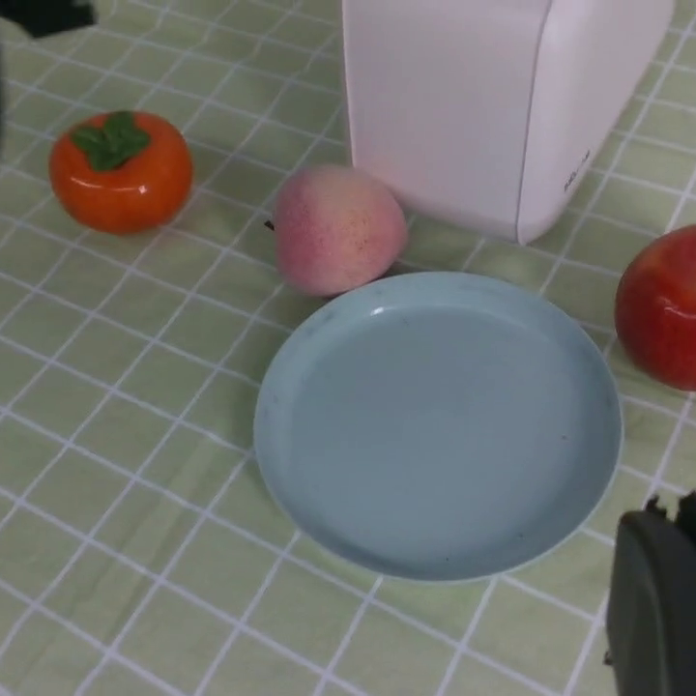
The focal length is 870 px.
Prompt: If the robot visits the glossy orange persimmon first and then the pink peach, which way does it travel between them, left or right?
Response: right

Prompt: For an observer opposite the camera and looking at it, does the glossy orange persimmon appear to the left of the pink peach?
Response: no

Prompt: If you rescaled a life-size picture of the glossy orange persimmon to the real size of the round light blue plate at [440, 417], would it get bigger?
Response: yes

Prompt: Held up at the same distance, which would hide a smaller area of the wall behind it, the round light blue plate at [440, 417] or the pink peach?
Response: the pink peach

